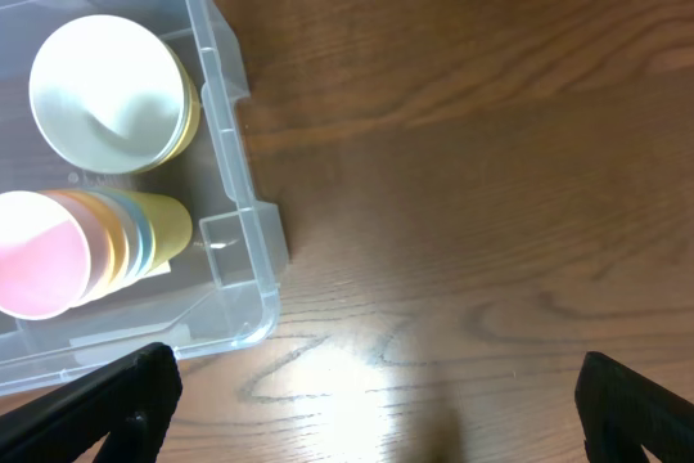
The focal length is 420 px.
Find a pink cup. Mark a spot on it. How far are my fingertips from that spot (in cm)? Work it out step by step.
Where the fingertips would meet: at (370, 383), depth ~ 9.5 cm
Pink cup: at (25, 238), depth ~ 24.2 cm
Ahead = object depth - fingertip depth = 24.2 - 9.5 = 14.7 cm
Right of the fingertips ~ -20.3 cm
Down from the fingertips ~ -3.0 cm
Straight-line distance = sqrt(ahead**2 + right**2 + down**2) = sqrt(14.7**2 + (-20.3)**2 + (-3.0)**2) = 25.2 cm
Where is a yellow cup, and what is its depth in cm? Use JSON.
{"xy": [165, 211], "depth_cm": 34.7}
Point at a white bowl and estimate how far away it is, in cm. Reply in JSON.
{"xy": [108, 91], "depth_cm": 36.2}
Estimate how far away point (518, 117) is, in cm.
38.3
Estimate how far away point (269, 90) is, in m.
0.39
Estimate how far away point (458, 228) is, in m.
0.40
